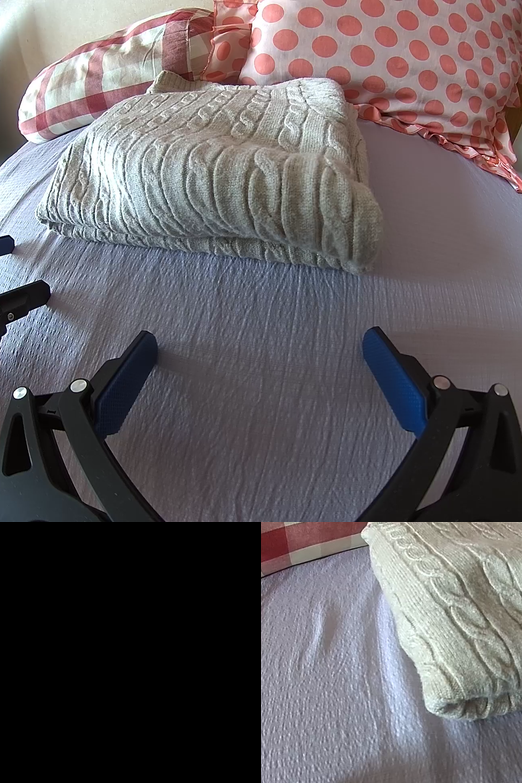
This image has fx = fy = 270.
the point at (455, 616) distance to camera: 114 millimeters.
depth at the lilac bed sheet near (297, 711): 137 millimeters.
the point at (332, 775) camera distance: 110 millimeters.
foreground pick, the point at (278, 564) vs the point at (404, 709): The point at (404, 709).
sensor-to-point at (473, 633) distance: 109 millimeters.
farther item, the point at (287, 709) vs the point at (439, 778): The point at (287, 709).
